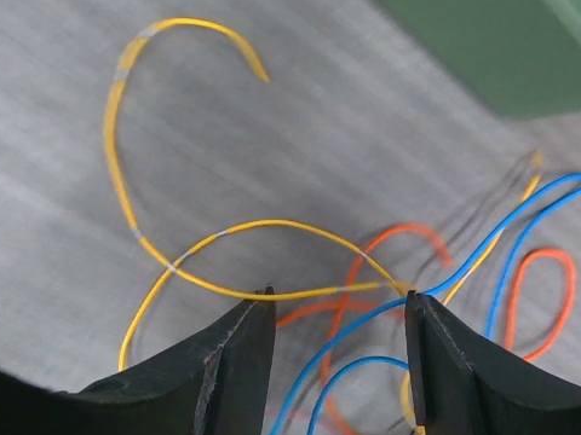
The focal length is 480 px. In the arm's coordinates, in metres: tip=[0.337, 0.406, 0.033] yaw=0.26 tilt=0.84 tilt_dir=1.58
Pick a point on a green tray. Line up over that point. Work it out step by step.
Green tray: at (547, 36)
Going straight down, the gripper lands at: (333, 298)
Offset right in the image ≈ 0.039 m
Offset up in the image ≈ 0.072 m
Image right, in the arm's axes = (cos(yaw), sin(yaw)) = (cos(0.26), sin(0.26)) = (0.966, 0.257)
Image up, in the arm's axes = (-sin(yaw), cos(yaw)) = (-0.257, 0.966)
Move = offset right × image right + offset up × image up = 0.039 × (0.966, 0.257) + 0.072 × (-0.257, 0.966) = (0.019, 0.080) m
Target = tip + move = (0.337, 0.406) + (0.019, 0.080) = (0.356, 0.486) m
Length of the move = √(0.019² + 0.080²) = 0.082 m
Already lined up (within 0.02 m)? 0.082 ≥ 0.02, so no
